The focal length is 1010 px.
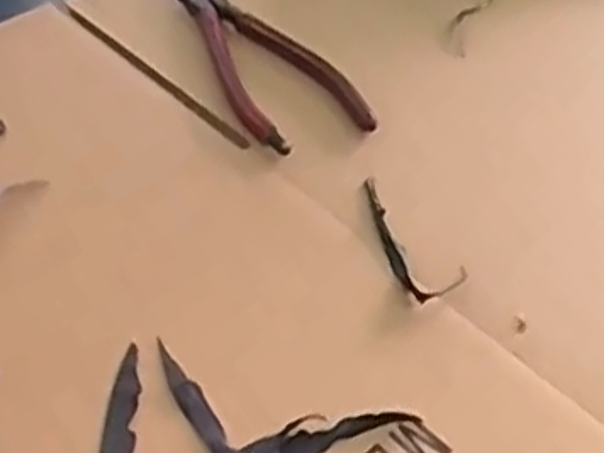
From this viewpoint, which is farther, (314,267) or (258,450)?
(314,267)

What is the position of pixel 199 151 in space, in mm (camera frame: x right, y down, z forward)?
(-46, -34, 452)

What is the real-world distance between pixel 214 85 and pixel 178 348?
0.539 ft

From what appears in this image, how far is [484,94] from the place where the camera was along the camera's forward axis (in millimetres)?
490

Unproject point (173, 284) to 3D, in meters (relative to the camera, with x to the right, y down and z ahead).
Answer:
(-0.050, 0.023, 0.395)

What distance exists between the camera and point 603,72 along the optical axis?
0.510m

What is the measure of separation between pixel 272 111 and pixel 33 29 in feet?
0.456

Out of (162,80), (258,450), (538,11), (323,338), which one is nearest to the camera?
(258,450)

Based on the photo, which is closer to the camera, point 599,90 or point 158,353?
point 158,353

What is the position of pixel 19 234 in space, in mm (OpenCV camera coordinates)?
(-115, 3, 407)

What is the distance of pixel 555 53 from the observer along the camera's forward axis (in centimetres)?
52.1

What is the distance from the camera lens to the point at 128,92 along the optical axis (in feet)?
1.564

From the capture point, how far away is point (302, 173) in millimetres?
449

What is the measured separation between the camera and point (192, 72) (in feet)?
1.639

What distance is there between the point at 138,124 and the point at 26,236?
0.275 feet

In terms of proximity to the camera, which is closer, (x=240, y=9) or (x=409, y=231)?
(x=409, y=231)

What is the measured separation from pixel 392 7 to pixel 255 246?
0.188 m

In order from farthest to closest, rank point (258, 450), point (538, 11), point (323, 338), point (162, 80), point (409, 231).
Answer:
point (538, 11)
point (162, 80)
point (409, 231)
point (323, 338)
point (258, 450)

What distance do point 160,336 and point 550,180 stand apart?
7.46 inches

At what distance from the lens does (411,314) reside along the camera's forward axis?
0.399 meters

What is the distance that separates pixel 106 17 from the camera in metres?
0.521

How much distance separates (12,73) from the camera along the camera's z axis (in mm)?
483

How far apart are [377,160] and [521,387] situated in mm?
129
